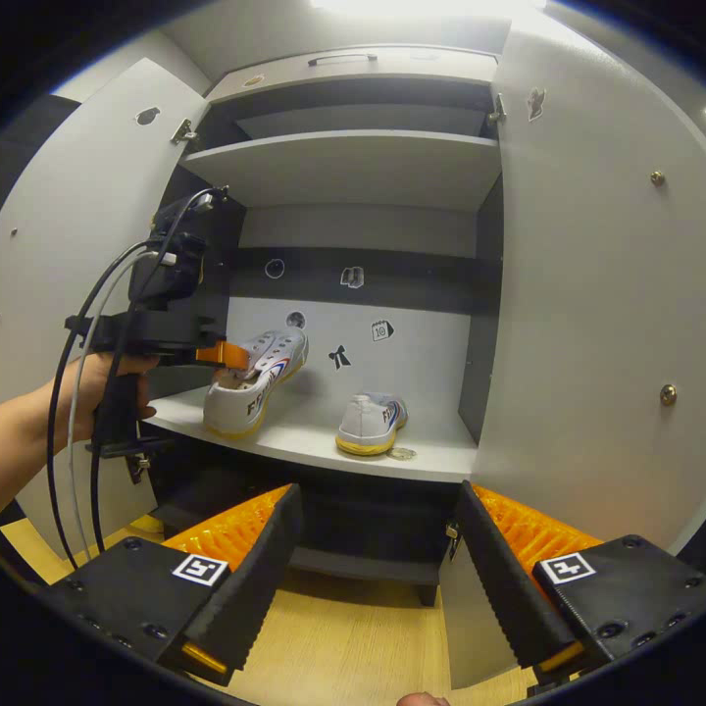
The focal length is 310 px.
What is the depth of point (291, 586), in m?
0.360
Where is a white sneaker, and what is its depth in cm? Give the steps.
Position in the image: (376, 415)
Edges: (344, 414), (395, 433)
Apparent span = √((395 - 344)² + (433 - 414)²) = 54 px
True span ≈ 6.4 cm
Distance from the camera = focal length · true span / apparent span = 310 · 6.4 / 54 = 36.7 cm
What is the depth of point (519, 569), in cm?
7.0
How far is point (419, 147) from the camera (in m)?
0.336
